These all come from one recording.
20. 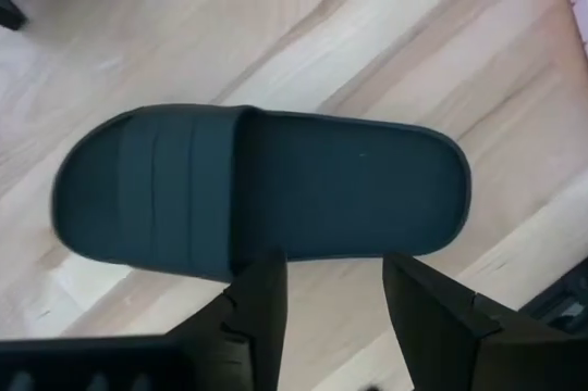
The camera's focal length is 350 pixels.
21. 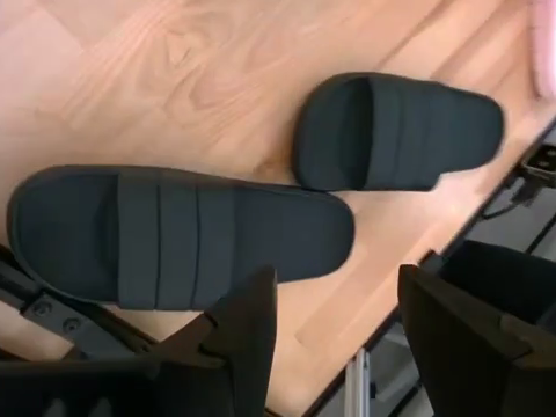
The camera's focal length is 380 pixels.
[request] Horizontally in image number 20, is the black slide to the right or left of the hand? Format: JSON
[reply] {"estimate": "left"}
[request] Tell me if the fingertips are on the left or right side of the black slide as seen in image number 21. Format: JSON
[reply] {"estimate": "left"}
